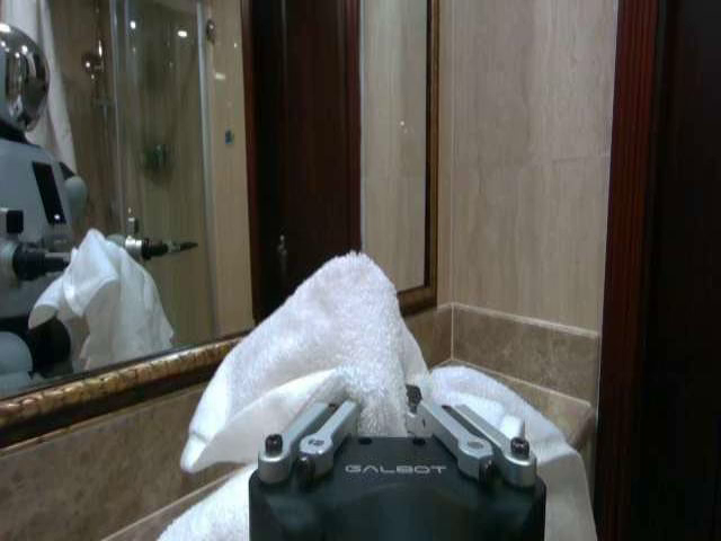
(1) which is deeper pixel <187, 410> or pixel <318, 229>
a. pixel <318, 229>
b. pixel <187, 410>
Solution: a
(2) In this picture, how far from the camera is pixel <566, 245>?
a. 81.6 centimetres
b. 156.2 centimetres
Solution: a
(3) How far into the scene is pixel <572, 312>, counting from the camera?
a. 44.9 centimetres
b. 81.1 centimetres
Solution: b
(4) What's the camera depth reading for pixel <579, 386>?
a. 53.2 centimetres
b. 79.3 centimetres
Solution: b
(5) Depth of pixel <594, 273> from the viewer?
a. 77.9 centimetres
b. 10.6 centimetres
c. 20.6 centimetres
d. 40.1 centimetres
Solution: a
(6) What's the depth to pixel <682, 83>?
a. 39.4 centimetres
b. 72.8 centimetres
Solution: b
